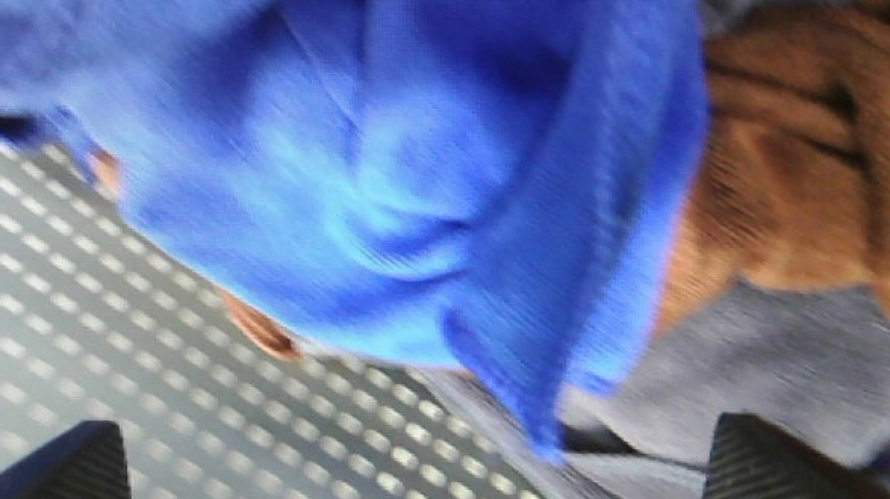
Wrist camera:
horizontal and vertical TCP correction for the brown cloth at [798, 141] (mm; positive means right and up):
83, 42
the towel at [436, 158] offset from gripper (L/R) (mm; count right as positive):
6
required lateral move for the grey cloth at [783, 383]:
right
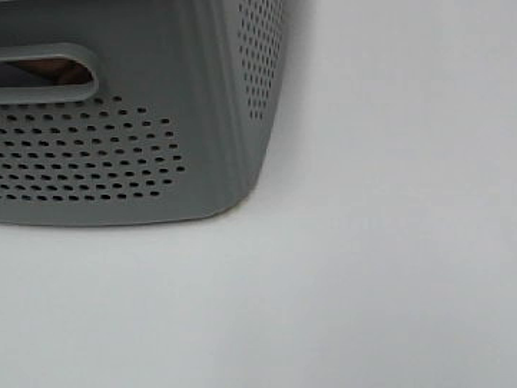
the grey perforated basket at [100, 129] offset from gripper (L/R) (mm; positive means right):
-87
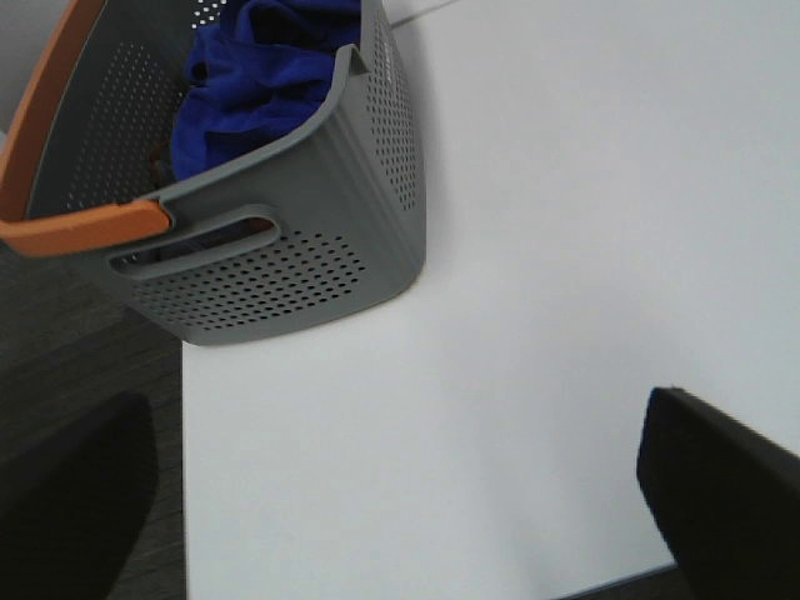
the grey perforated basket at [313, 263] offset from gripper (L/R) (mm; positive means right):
-55
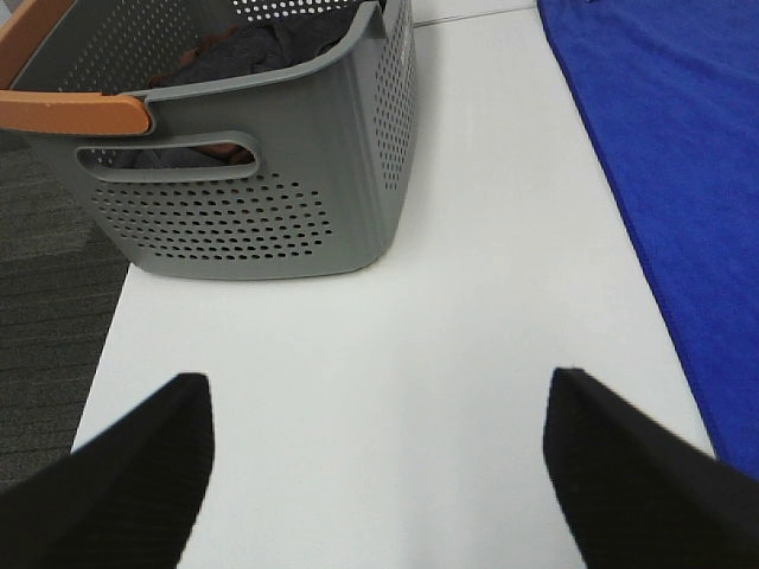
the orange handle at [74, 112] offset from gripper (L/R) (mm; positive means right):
-166
